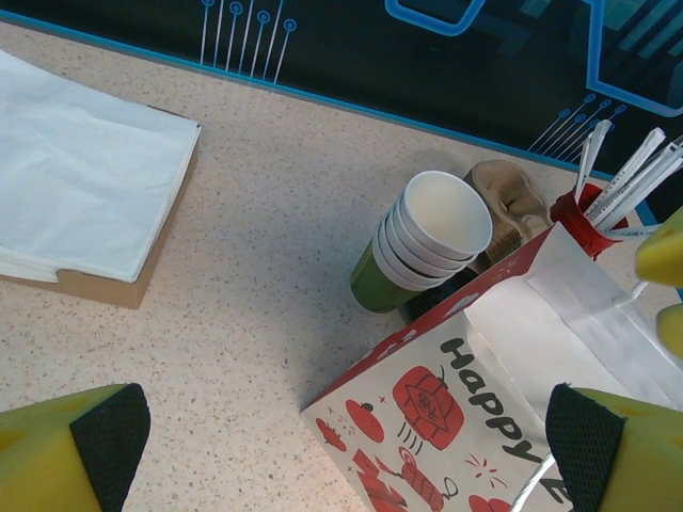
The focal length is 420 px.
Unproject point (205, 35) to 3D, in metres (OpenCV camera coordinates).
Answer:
(-0.191, -0.309, 0.579)

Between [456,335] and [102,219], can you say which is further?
[102,219]

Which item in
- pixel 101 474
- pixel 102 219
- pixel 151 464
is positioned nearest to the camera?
pixel 101 474

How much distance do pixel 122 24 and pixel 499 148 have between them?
2.117 ft

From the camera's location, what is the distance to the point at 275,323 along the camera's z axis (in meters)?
0.439

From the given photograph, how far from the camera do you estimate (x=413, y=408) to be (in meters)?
0.251

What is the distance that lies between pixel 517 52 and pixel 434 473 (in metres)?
0.618

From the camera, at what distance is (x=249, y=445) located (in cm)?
37.2

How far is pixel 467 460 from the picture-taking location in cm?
22.5

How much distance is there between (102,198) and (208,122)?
0.214 meters

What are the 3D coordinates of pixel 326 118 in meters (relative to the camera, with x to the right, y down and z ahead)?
(-0.023, -0.208, 0.631)

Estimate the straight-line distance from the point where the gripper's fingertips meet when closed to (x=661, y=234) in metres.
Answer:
0.157

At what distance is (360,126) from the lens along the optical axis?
0.651 metres

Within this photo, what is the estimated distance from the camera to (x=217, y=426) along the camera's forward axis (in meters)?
0.371

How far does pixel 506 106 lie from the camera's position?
71.8 centimetres

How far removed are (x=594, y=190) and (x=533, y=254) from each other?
0.445 metres

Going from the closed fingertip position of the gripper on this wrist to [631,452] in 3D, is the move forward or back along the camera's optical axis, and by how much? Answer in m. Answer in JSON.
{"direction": "back", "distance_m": 0.025}

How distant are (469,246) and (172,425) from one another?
30.1cm

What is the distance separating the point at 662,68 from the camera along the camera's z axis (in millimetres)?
667

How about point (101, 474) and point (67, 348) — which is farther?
point (67, 348)

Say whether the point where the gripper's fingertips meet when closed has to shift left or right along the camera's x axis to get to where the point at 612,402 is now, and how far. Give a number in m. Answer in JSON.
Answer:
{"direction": "right", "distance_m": 0.052}

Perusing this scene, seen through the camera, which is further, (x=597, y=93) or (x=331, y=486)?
(x=597, y=93)

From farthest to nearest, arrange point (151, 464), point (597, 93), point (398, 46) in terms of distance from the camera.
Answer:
point (597, 93) → point (398, 46) → point (151, 464)

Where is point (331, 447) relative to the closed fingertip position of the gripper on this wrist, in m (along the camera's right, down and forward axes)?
(-0.011, 0.144, 0.290)

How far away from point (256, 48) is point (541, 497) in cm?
61.9

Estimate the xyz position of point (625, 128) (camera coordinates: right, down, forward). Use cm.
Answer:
(53.5, -23.9, 77.3)

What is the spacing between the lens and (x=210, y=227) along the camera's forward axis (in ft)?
1.538
